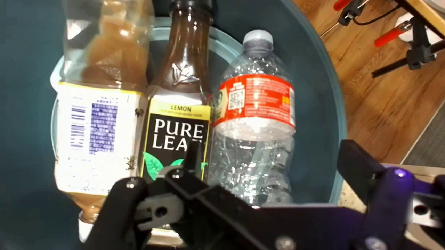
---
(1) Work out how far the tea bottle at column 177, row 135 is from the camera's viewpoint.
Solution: Approximately 208 millimeters.
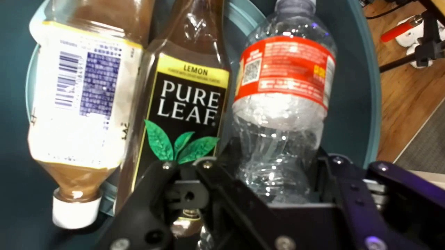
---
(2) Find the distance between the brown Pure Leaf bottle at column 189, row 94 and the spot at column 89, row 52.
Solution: Approximately 67 millimeters.
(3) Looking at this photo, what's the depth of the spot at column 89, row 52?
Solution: Approximately 159 millimeters.
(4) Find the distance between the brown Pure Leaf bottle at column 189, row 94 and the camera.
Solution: Approximately 174 millimeters.
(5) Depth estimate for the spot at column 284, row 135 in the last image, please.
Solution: Approximately 135 millimeters.
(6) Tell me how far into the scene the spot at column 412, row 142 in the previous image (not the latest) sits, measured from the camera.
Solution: Approximately 1330 millimeters.
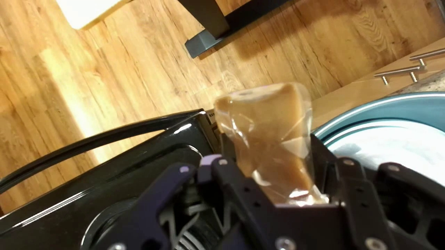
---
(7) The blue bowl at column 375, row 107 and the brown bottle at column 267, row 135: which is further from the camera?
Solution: The blue bowl.
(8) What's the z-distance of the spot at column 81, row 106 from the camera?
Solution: Approximately 1328 millimeters.
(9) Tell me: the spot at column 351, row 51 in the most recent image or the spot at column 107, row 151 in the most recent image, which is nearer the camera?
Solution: The spot at column 351, row 51 in the most recent image.
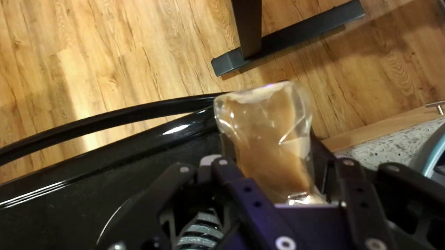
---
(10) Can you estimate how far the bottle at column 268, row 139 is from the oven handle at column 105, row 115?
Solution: Approximately 296 millimeters.
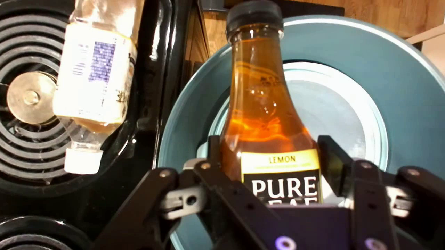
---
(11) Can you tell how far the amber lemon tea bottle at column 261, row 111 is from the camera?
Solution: Approximately 159 millimeters.
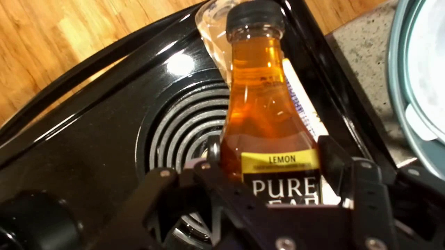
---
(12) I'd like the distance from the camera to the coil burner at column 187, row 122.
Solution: Approximately 299 millimeters.
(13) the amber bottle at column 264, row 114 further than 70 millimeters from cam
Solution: Yep.
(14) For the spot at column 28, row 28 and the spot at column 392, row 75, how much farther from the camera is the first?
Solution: Approximately 1152 millimeters.
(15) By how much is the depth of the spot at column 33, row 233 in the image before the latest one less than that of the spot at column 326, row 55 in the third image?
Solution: 808 millimeters.
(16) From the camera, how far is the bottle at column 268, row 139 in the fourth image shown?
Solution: Approximately 156 millimeters.
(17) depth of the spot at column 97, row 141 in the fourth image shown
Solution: Approximately 1229 millimeters.
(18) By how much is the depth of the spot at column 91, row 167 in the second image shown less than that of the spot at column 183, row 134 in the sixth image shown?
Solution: 129 millimeters.
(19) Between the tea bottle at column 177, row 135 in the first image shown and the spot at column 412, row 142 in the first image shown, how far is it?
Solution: Approximately 1519 millimeters.
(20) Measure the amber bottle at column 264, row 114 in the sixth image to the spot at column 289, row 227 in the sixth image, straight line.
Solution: Approximately 86 millimeters.
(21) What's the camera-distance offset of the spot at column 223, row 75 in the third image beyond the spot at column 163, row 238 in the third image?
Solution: Approximately 1110 millimeters.
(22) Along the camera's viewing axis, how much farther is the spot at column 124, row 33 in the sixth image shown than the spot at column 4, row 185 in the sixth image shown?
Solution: Approximately 837 millimeters.
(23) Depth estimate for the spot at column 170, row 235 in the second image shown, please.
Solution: Approximately 83 millimeters.
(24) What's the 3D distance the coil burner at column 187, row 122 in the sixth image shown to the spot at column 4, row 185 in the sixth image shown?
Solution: Approximately 334 millimeters.
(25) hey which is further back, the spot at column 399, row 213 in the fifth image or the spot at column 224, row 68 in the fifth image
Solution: The spot at column 224, row 68 in the fifth image.
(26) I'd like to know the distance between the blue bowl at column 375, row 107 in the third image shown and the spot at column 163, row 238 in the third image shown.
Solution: Approximately 215 millimeters.
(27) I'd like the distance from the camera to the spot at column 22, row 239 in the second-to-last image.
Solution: Approximately 311 millimeters.
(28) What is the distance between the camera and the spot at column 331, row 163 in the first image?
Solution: Approximately 209 millimeters.
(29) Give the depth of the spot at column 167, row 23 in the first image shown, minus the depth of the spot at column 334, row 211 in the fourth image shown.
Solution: 160 millimeters.
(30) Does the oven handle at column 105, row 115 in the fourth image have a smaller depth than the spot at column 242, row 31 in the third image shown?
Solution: Yep.
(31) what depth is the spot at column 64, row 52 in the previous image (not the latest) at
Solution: Approximately 237 millimeters.
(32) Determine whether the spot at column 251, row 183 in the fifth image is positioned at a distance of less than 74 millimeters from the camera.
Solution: Nope.
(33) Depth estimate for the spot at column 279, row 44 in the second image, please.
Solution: Approximately 142 millimeters.
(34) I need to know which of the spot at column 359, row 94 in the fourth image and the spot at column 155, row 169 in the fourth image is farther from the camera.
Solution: The spot at column 359, row 94 in the fourth image.
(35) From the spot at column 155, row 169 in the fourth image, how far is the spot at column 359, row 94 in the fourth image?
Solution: Approximately 1070 millimeters.
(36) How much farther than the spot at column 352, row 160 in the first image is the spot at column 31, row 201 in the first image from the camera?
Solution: Approximately 78 millimeters.
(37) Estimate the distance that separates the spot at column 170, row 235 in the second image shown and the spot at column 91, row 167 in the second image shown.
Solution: Approximately 119 millimeters.
